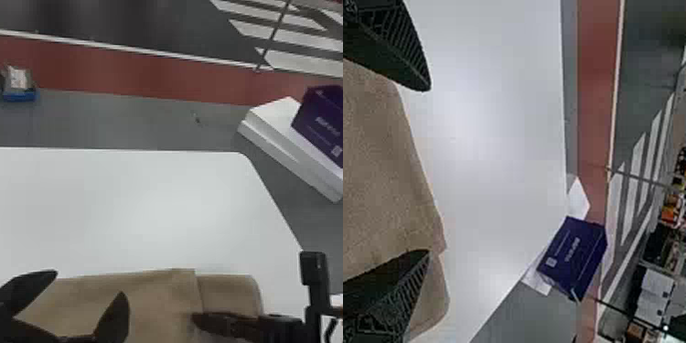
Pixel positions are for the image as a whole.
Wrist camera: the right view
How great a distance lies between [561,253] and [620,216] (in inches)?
125.57

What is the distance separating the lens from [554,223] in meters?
0.799

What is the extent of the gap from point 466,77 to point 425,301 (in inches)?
12.67

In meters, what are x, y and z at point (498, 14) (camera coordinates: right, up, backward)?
(-0.022, 0.223, -0.444)

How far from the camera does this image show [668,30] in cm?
444.7

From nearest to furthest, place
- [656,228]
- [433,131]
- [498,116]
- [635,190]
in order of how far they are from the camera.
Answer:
[433,131]
[498,116]
[635,190]
[656,228]

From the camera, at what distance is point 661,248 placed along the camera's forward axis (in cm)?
858.5

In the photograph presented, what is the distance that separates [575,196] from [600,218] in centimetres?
178.3

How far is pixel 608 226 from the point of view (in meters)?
4.620

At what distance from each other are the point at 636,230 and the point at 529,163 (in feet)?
22.016

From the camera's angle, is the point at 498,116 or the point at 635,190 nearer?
the point at 498,116

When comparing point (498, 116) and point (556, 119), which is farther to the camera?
point (556, 119)

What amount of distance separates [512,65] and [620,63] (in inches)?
125.42

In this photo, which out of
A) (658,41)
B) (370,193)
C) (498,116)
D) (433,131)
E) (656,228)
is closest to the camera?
(370,193)

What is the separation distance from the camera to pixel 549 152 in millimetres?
670

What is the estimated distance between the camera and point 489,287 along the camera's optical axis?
0.639 metres

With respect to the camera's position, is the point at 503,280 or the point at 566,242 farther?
the point at 566,242

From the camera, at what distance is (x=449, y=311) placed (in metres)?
0.559

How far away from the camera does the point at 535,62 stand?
1.769ft

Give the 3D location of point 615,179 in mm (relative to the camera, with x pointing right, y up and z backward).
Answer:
(1423, -112, -4231)

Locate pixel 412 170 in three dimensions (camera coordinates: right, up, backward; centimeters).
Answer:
(-11.3, 0.1, -36.3)

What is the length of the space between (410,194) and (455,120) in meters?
0.124

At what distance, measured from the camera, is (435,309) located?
1.559 ft
